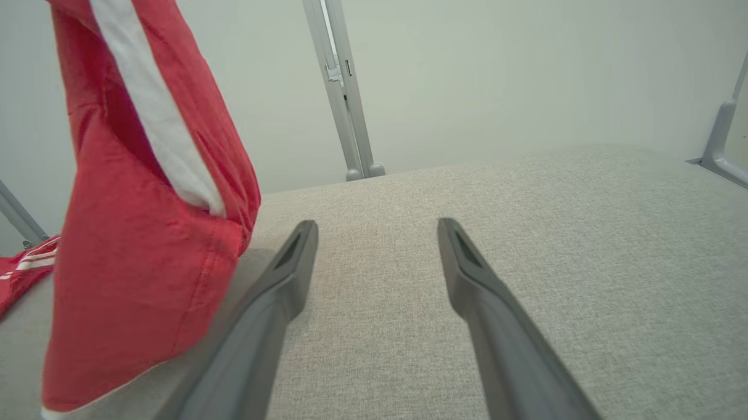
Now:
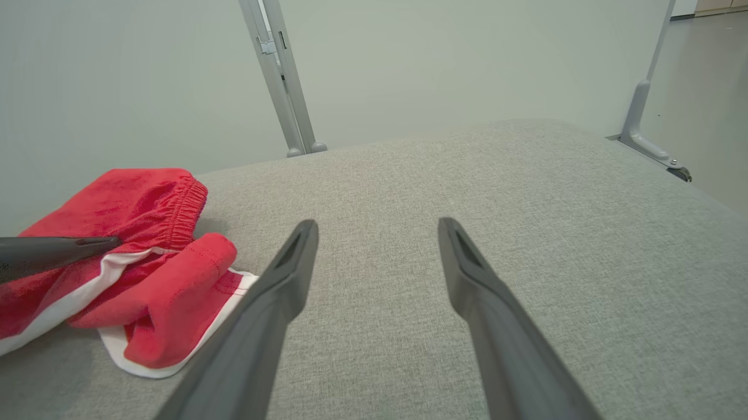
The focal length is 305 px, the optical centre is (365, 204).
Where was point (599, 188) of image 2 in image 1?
[700, 225]
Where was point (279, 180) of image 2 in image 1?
[350, 203]
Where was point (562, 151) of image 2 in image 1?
[651, 182]
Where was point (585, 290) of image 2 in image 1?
[696, 339]
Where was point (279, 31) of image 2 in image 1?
[346, 60]
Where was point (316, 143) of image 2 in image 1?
[374, 165]
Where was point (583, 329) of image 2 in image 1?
[697, 382]
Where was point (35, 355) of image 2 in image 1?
hidden
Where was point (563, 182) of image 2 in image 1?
[657, 217]
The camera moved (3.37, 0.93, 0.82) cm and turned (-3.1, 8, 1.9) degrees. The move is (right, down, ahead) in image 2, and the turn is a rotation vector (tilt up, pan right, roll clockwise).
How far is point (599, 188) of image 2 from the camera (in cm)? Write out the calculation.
Match in image 1: (700, 225)
Lens distortion: too large to triangulate
Depth by eye ≈ 28.7 cm
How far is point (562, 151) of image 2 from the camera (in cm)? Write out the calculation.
Match in image 1: (651, 182)
Lens distortion: too large to triangulate
Depth by eye ≈ 35.2 cm
